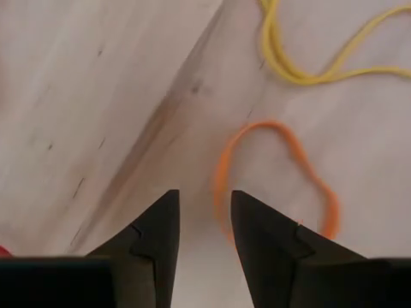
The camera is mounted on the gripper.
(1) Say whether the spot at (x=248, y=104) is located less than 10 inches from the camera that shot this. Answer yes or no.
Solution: Yes.
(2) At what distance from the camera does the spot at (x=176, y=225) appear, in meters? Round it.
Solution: 0.09 meters.
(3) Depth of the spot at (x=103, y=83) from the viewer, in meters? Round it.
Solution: 0.10 meters.
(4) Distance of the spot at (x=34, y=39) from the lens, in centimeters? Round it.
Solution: 10 centimeters.
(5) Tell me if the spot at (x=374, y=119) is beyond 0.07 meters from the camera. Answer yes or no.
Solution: Yes.
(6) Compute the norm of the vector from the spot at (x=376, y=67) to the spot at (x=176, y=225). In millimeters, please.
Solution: 108 millimeters.
